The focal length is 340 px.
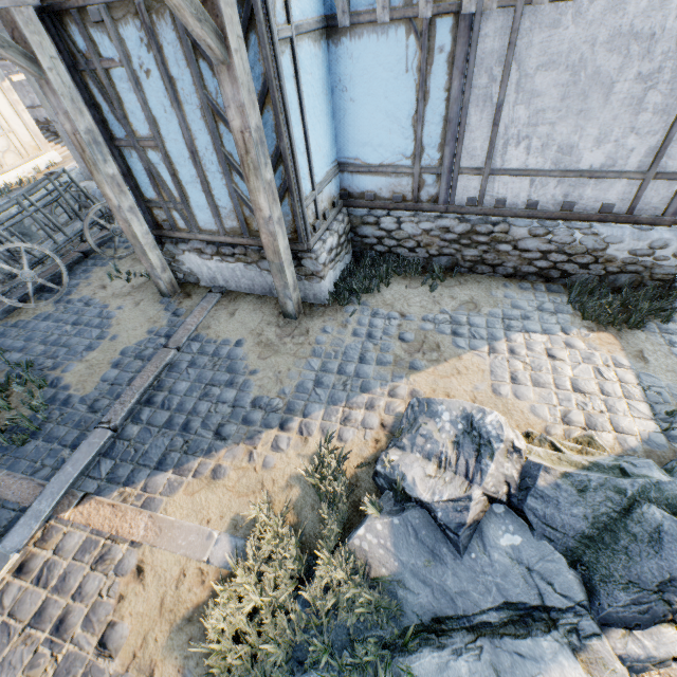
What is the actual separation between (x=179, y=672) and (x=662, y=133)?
7.45 meters

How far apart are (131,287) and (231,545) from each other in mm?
5565

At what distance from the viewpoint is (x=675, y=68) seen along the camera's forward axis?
3.71 m

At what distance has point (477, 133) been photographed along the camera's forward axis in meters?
4.73

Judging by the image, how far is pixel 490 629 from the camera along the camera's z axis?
8.36ft

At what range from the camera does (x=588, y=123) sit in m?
4.27

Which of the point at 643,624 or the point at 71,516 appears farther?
the point at 71,516

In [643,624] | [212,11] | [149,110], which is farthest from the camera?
[149,110]

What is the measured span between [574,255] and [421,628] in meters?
5.31

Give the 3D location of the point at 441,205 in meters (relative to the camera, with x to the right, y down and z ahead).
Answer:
(1.68, -2.17, 5.53)

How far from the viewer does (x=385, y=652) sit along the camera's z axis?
2.46 m

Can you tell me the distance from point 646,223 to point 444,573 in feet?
17.5

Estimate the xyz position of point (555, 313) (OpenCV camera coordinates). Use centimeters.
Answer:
(329, -38, 512)

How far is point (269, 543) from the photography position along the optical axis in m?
3.19

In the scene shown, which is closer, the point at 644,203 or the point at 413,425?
the point at 413,425

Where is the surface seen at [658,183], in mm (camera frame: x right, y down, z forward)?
(4199, -2033, 4441)

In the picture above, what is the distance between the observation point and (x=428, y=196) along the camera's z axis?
554cm

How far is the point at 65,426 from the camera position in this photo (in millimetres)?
4508

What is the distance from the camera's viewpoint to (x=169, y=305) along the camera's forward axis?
20.4ft

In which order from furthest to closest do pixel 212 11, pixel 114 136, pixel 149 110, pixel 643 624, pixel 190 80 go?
pixel 114 136, pixel 149 110, pixel 190 80, pixel 212 11, pixel 643 624

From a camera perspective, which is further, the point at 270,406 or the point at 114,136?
the point at 114,136

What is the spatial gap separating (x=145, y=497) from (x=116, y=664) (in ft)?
4.47

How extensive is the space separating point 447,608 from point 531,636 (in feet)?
1.94
